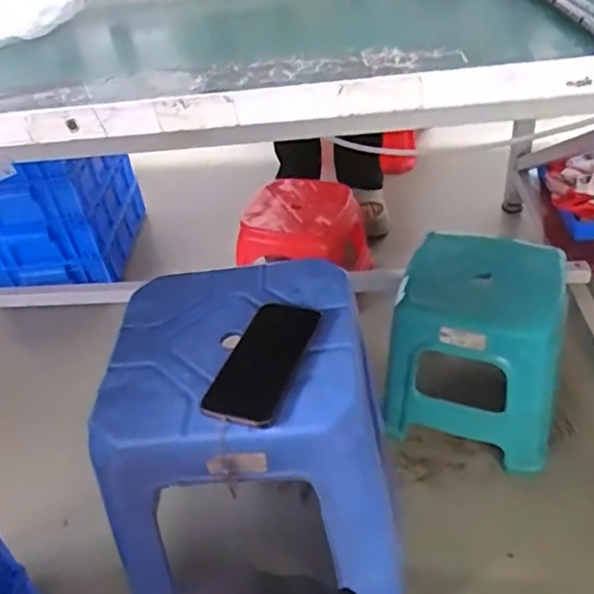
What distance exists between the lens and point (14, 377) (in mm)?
1298

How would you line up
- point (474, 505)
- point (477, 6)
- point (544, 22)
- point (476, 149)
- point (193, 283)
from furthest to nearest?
point (476, 149)
point (474, 505)
point (193, 283)
point (477, 6)
point (544, 22)

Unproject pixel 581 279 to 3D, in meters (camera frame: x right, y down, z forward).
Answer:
(0.510, -0.032, 1.091)

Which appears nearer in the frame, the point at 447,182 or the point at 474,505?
the point at 474,505

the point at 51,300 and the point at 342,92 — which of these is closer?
the point at 342,92

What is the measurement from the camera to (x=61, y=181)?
45.06 inches

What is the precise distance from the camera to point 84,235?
4.298ft

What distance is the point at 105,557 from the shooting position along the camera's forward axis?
0.937m

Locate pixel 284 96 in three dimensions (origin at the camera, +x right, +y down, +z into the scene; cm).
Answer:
(-0.7, -11.3, 34.2)

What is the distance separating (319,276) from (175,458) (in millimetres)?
274

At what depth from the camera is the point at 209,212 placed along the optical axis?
197.1 centimetres

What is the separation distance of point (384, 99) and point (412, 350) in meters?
0.647

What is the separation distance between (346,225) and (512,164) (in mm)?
475

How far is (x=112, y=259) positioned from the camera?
142.6cm

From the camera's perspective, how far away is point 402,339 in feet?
3.107

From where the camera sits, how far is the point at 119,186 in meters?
1.473

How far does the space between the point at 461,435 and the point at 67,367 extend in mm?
811

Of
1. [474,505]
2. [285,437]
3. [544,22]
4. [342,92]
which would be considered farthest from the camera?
[474,505]

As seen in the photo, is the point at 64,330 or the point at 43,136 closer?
the point at 43,136

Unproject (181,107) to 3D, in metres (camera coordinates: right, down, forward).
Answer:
(-0.066, -0.108, 0.347)

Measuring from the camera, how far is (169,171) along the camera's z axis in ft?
6.176

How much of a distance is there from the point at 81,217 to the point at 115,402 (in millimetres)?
739

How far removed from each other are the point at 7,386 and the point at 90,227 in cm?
38.7
